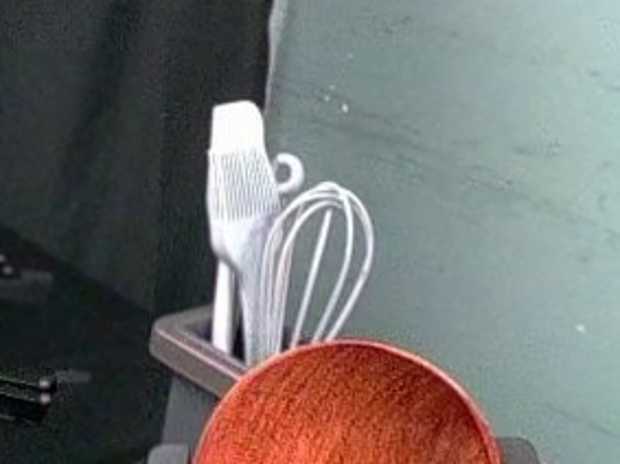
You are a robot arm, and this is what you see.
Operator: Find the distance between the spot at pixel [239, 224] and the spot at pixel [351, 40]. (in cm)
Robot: 63.1
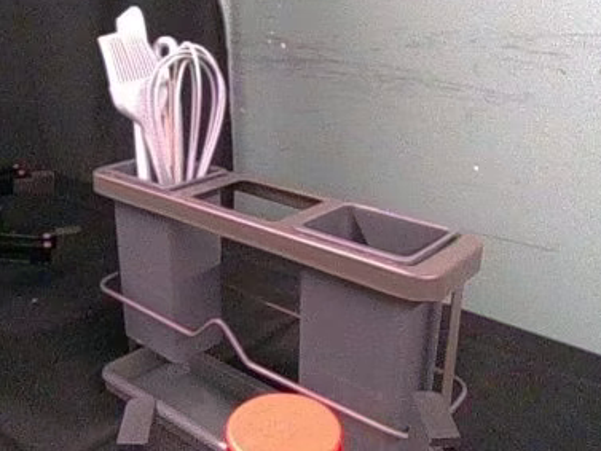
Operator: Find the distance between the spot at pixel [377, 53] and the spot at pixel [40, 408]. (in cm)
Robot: 63.9
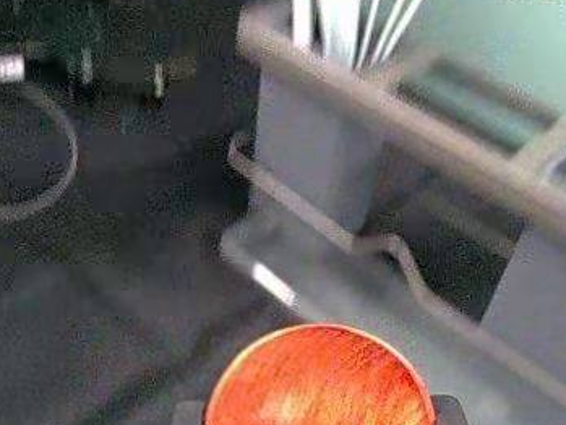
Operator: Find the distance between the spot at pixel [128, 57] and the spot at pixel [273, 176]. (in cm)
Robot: 11.8
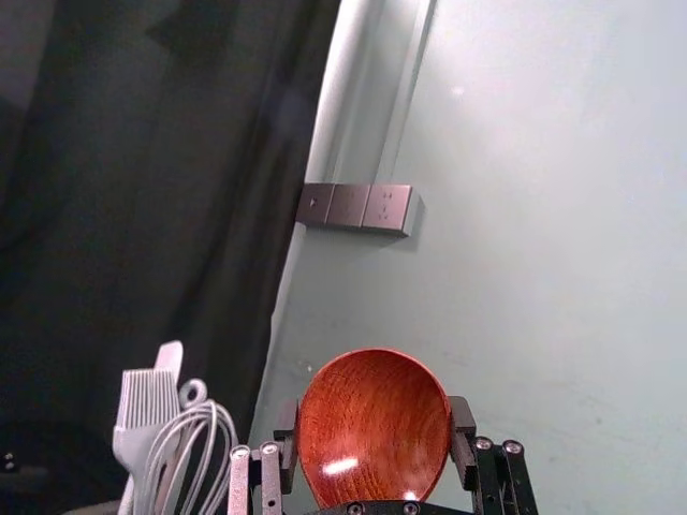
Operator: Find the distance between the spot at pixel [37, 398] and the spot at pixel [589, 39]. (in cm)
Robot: 108.3
